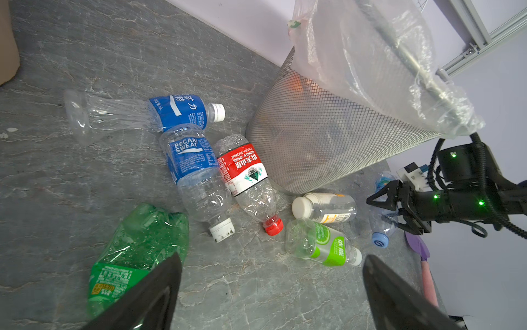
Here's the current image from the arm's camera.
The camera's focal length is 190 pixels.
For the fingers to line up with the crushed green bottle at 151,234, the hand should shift 12.9 centimeters to the left.
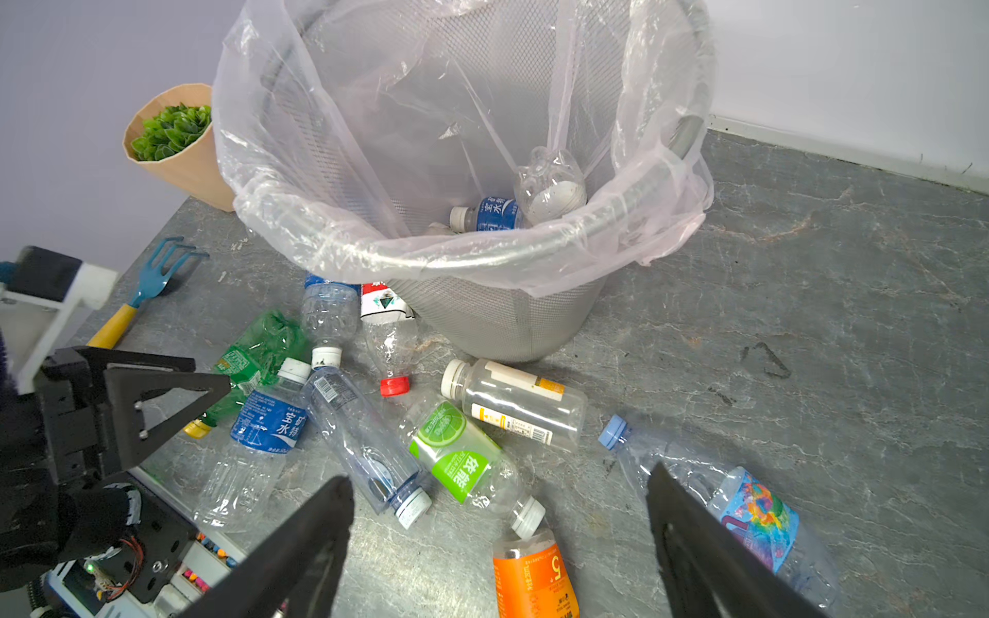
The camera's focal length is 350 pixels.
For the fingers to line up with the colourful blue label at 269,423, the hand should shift 23.8 centimeters to the left.
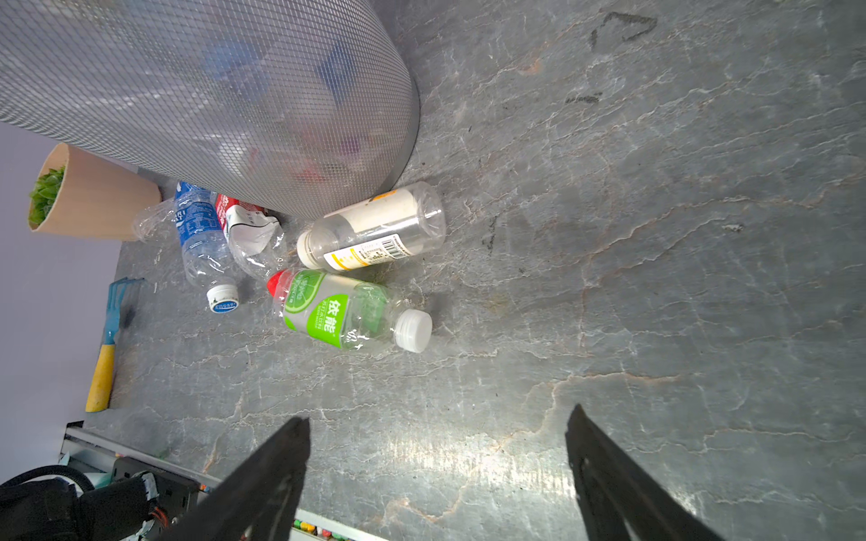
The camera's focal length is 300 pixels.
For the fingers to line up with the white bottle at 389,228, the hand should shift 3.8 centimeters to the left.
